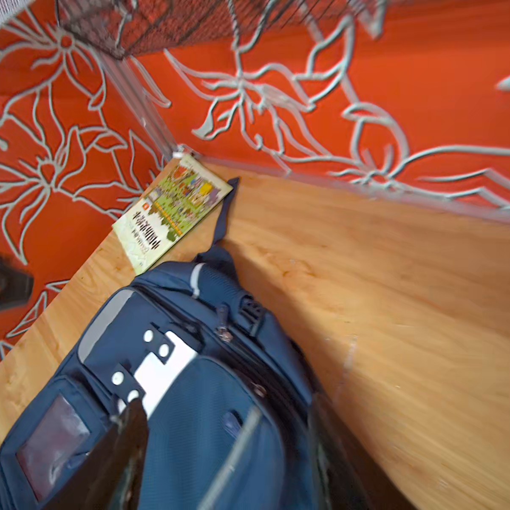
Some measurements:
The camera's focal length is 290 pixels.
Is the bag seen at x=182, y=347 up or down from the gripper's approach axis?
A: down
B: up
A
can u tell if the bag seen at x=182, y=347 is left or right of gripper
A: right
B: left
B
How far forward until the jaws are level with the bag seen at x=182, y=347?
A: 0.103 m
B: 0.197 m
B
